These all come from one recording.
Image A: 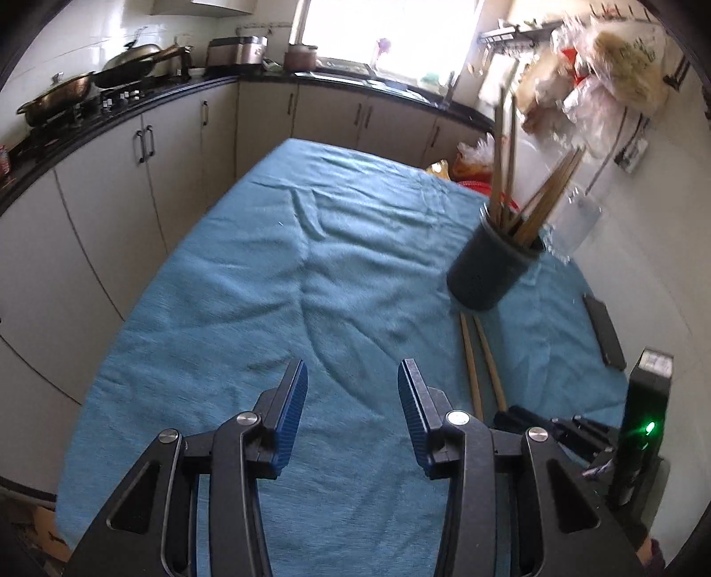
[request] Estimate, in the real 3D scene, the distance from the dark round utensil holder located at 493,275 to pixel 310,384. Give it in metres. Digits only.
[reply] 0.205
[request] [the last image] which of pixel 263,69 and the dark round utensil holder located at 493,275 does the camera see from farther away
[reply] pixel 263,69
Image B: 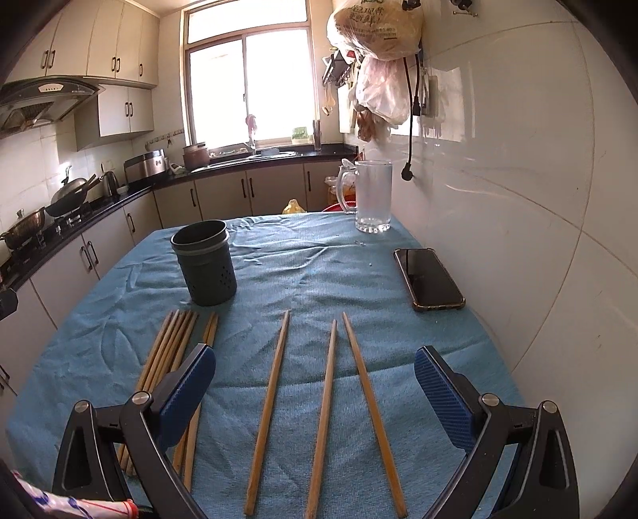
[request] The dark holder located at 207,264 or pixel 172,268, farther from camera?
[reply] pixel 172,268
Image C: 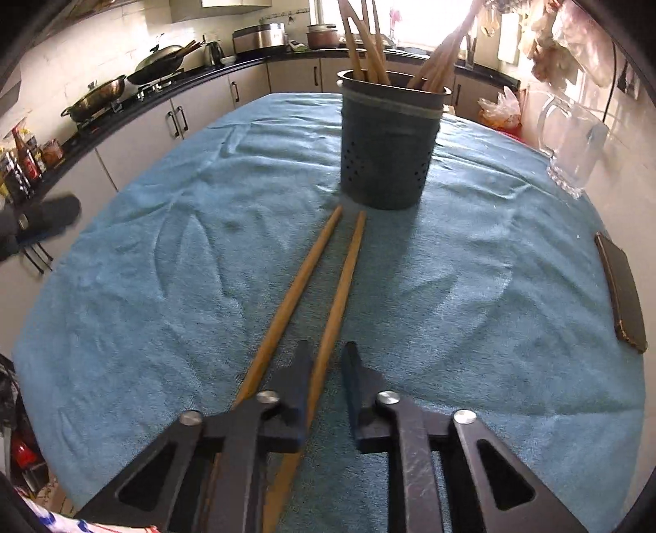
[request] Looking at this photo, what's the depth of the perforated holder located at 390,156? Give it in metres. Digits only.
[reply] 0.154
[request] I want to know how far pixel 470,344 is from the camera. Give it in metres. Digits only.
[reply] 0.128
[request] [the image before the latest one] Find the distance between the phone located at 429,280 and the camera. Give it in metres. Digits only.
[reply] 0.341
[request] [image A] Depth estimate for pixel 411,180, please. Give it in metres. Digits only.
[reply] 0.490
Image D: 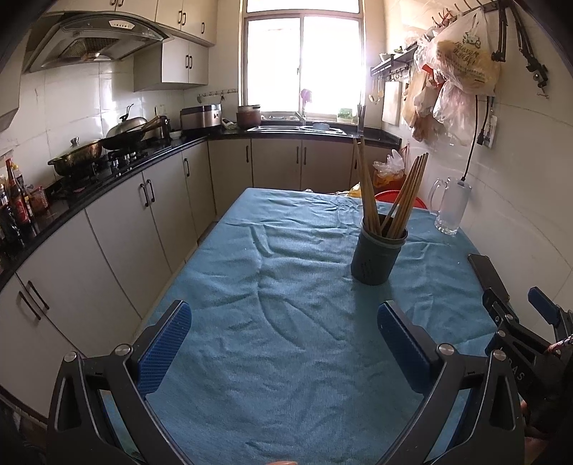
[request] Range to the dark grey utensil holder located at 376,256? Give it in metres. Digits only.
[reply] 0.327
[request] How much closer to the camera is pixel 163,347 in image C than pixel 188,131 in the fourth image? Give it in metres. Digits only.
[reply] 1.358
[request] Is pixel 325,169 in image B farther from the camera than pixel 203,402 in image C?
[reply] yes
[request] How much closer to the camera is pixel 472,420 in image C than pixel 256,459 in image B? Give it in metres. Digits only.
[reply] 0.090
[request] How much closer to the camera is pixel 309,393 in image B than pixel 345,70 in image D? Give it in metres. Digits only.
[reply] 1.342
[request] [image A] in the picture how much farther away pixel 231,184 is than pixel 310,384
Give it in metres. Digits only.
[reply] 1.342
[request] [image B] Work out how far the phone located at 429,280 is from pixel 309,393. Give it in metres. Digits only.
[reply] 0.242
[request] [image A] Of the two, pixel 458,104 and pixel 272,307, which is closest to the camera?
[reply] pixel 272,307
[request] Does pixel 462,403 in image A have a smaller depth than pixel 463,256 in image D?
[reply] yes
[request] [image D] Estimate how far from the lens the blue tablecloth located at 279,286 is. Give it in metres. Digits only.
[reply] 0.357
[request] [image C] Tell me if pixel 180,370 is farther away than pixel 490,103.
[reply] no
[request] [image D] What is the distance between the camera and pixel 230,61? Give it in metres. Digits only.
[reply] 1.555
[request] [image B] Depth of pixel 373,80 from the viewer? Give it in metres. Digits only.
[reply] 0.559
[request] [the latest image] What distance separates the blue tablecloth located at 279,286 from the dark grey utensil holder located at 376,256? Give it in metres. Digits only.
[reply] 0.164
